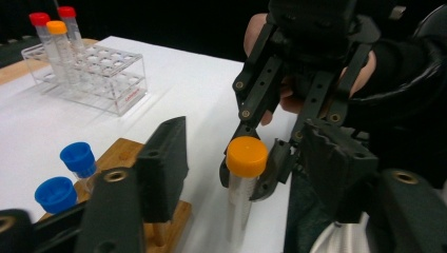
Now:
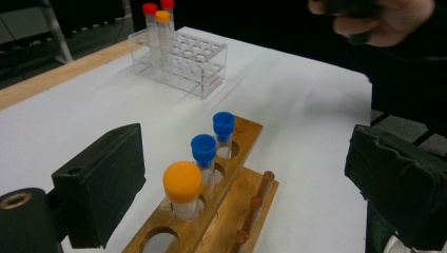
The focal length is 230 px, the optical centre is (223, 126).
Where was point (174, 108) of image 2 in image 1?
[84, 129]
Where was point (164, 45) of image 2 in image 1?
[67, 60]
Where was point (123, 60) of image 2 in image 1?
[29, 78]
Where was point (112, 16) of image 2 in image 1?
hidden
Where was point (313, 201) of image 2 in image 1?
hidden
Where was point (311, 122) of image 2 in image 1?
hidden
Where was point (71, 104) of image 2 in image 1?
out of view
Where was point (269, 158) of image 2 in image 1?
[187, 176]
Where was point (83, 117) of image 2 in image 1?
out of view
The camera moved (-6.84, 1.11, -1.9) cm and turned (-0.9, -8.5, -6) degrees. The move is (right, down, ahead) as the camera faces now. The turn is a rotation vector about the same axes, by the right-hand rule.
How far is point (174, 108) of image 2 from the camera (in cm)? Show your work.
Same point in image 1: (84, 129)
Lens distortion: small
Without the rotation = (84, 129) rotated by (0.9, 8.5, 6) degrees = (128, 114)
Shift in x = 128 - 174 = -46 px
Pixels from centre = 128 - 223 = -95 px
Depth = (focal length * move right - pixels from centre * move ahead) / shift = (230 * (-6.84) - (-95) * (-1.9)) / (-46) = (-1573.2 - 180.5) / (-46) = -1753.7 / (-46) = 38.1 cm
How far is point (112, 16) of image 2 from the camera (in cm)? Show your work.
Same point in image 1: hidden, so can't triangulate
Depth ≈ 235.4 cm
